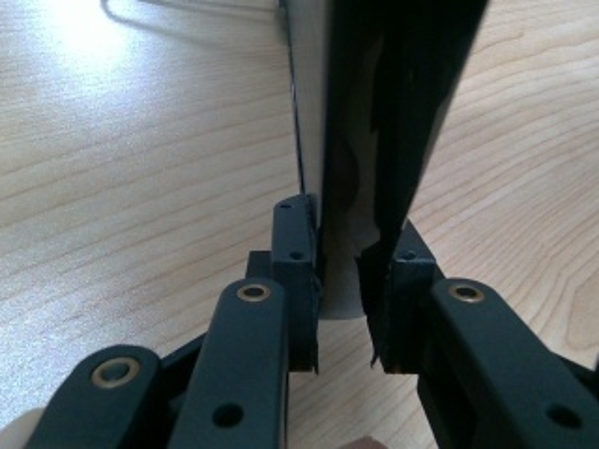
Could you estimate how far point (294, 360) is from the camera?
0.08 metres

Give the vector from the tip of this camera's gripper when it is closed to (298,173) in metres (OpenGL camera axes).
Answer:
(-0.009, 0.019, -0.026)

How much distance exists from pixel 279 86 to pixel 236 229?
67 millimetres

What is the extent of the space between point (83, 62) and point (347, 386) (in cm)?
13.3

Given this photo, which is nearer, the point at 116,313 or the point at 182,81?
the point at 116,313

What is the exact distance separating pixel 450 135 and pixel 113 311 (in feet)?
0.47

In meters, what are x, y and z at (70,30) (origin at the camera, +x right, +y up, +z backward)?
(-0.081, 0.069, -0.142)

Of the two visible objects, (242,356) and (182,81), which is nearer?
(242,356)

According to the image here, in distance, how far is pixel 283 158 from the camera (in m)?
0.14

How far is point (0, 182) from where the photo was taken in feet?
0.35

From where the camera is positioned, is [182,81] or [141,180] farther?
[182,81]

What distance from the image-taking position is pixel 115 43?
14.5cm

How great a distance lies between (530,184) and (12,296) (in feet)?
0.60

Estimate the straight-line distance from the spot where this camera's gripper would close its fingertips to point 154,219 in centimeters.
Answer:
4.9

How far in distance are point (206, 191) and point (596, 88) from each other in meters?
0.24

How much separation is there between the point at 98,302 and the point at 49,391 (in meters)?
0.02

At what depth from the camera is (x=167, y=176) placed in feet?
0.40

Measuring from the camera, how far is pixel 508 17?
24.9 cm

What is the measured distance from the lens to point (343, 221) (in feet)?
0.22

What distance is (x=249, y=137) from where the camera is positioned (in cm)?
14.0

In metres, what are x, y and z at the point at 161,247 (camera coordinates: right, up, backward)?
(-0.038, -0.006, -0.110)

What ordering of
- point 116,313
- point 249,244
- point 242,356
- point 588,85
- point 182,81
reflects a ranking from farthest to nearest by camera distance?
point 588,85, point 182,81, point 249,244, point 116,313, point 242,356

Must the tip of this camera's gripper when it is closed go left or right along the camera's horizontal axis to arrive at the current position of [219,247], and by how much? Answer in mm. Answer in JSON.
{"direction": "left", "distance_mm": 31}

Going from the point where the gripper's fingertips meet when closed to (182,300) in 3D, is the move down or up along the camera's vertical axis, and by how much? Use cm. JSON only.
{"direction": "down", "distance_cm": 1.8}

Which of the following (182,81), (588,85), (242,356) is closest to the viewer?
(242,356)

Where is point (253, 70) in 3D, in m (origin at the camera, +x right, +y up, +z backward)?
(-0.018, 0.060, -0.158)

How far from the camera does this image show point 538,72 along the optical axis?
224 millimetres
